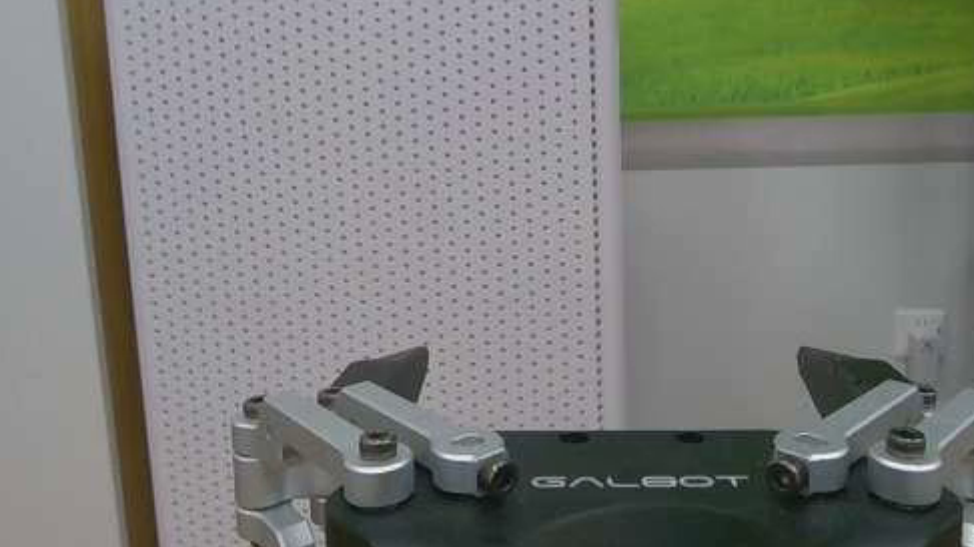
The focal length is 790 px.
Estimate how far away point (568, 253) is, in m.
0.852
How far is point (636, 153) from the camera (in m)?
1.327
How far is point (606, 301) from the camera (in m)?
0.865
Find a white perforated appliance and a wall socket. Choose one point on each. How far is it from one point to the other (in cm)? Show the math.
White perforated appliance: at (363, 75), depth ≈ 83.8 cm
Wall socket: at (920, 325), depth ≈ 136.5 cm
Offset in the image plane ≈ 89.9 cm
Depth offset = 136.5 - 83.8 = 52.7 cm
Total distance = √(offset in the image plane² + depth offset²) = √(89.9² + 52.7²) = 104.2 cm
